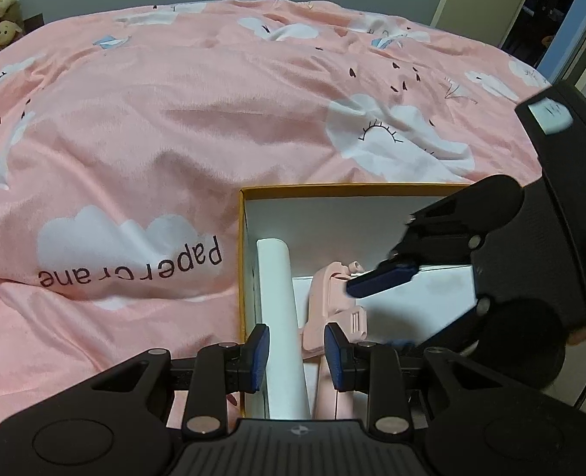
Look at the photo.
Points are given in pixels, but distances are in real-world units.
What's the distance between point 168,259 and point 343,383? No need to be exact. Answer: Around 17 centimetres.
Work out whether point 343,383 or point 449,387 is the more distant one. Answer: Point 343,383.
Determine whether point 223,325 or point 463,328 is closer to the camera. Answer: Point 463,328.
